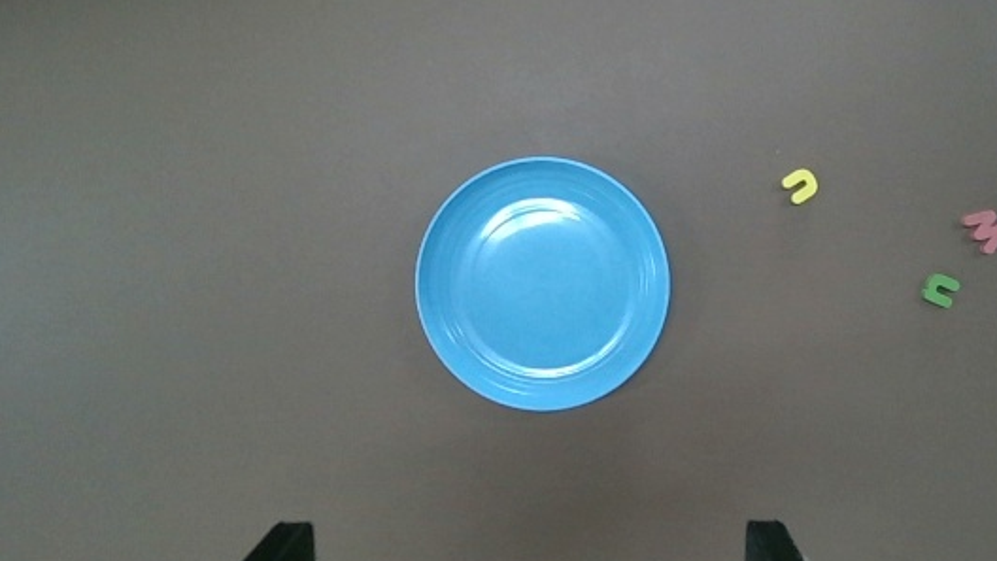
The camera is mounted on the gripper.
The blue plate: how wide? Use a full sentence.

The blue plate is roughly 19.7 cm across.

